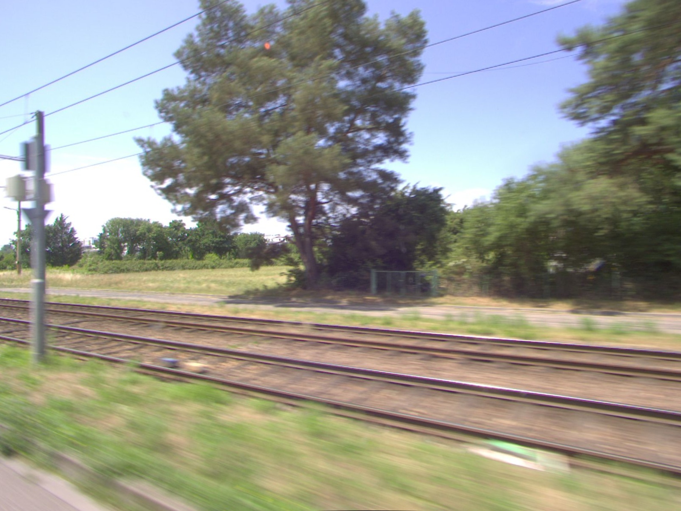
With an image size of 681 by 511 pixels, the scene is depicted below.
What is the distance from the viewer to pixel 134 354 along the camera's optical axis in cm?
923

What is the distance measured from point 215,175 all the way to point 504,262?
14440 millimetres

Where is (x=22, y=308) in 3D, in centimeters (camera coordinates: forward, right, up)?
(1929, -1395, -227)

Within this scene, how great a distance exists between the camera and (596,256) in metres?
15.9

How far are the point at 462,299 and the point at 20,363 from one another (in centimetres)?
1588

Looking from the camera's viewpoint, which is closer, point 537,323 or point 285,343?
point 285,343

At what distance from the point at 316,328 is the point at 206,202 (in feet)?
46.8

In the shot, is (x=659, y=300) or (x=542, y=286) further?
(x=542, y=286)

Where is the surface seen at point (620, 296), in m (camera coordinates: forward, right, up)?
(15.35, 10.73, -1.49)

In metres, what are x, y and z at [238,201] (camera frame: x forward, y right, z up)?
(22.95, -5.47, 2.80)

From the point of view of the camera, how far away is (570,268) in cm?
1669

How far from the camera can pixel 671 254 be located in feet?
46.6

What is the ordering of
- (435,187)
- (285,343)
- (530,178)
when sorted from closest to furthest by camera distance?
1. (285,343)
2. (530,178)
3. (435,187)

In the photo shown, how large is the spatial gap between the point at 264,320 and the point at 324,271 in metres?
10.7

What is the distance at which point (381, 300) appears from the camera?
67.2ft

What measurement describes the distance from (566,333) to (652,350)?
68.2 inches

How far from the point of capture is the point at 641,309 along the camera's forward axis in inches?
553

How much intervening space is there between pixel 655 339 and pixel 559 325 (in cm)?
321

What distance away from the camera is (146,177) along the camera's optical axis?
65.4 feet

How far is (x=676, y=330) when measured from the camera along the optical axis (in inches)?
404

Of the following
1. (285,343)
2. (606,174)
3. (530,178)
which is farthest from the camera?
(530,178)

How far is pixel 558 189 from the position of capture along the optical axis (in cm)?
1324

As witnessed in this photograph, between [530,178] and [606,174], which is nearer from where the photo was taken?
[606,174]
